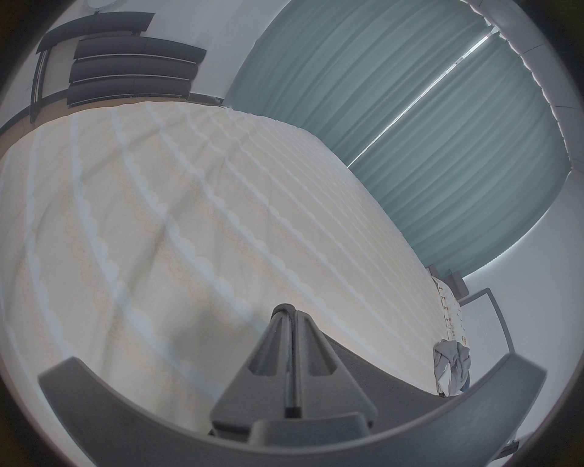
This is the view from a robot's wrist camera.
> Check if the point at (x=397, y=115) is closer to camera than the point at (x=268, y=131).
no
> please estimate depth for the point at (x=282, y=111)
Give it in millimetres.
about 1342 mm
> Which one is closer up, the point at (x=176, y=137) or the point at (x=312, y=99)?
the point at (x=176, y=137)
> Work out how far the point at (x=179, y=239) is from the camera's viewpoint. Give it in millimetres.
about 144 mm
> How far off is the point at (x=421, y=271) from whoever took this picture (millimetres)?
about 851 mm
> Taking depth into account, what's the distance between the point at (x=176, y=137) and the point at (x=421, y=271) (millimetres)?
about 1312 mm
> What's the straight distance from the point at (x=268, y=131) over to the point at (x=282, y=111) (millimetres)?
about 1233 mm
